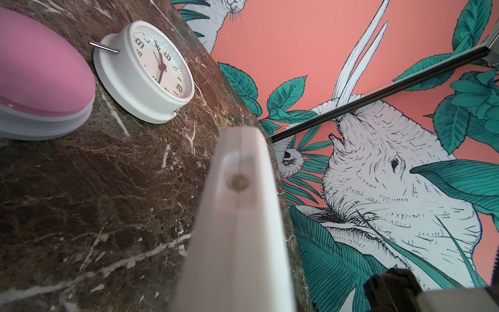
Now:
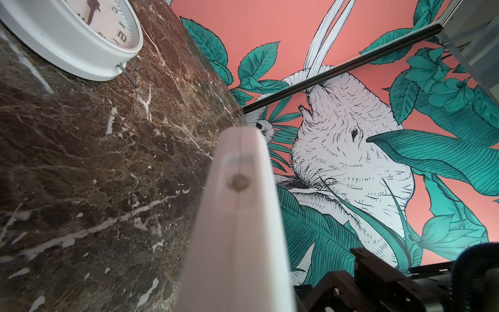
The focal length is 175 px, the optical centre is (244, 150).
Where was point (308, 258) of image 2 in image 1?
[348, 307]
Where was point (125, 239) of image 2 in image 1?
[171, 265]
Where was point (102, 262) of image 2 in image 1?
[154, 286]
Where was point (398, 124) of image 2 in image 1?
[449, 153]
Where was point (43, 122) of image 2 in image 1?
[121, 159]
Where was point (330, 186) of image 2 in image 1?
[370, 221]
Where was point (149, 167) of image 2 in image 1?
[192, 196]
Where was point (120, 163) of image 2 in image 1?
[170, 193]
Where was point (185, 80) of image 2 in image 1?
[221, 116]
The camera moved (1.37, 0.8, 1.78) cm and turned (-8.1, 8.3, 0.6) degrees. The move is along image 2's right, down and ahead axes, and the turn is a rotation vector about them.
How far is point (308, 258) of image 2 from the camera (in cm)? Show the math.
Match in image 1: (348, 307)
Lens distortion: small, but non-square pixels can throw off triangulation
Depth: about 74.7 cm
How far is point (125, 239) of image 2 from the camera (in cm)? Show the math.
Match in image 1: (171, 265)
Lens distortion: small, but non-square pixels can throw off triangulation
Depth: about 18.5 cm
